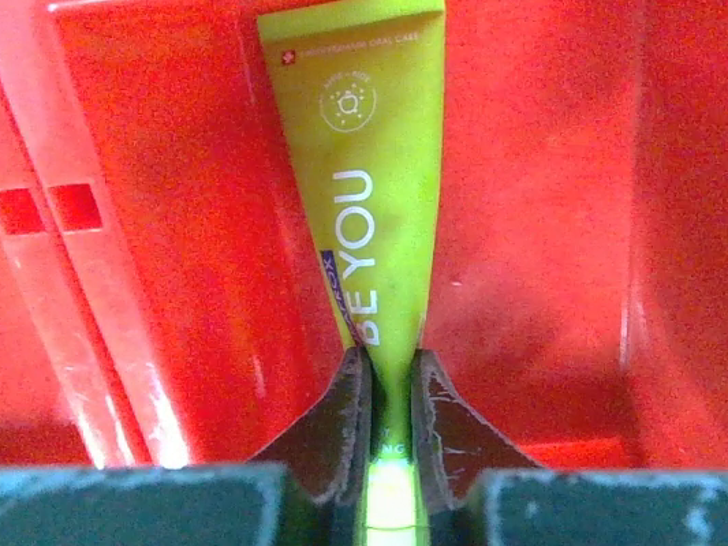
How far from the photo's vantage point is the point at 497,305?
0.172m

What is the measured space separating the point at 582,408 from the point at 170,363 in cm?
13.3

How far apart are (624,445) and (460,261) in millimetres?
77

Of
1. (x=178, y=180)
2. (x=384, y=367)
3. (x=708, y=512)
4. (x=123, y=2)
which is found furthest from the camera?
(x=384, y=367)

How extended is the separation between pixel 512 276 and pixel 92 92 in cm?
11.9

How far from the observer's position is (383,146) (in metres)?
0.112

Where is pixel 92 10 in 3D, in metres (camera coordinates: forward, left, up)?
(0.080, 0.035, 0.034)

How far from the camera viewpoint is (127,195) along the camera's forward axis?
91 millimetres

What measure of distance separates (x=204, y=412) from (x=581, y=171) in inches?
4.32

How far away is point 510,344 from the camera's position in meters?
0.178

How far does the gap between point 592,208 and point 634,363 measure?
0.158 ft

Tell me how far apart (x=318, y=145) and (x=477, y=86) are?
0.054 m

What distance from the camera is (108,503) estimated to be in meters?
0.034

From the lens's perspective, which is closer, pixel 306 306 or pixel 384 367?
pixel 384 367

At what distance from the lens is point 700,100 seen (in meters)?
0.112

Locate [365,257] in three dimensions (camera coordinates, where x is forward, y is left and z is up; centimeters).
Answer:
(12.0, 0.0, 0.3)

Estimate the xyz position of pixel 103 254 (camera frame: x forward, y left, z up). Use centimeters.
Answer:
(9.1, 3.9, 0.3)

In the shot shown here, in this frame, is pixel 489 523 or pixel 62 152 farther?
pixel 62 152

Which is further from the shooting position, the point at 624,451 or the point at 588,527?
the point at 624,451

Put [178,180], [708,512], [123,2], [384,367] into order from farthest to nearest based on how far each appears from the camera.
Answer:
1. [384,367]
2. [178,180]
3. [123,2]
4. [708,512]

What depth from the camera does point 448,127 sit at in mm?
151

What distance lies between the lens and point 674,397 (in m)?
0.137

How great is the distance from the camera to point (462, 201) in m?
0.159
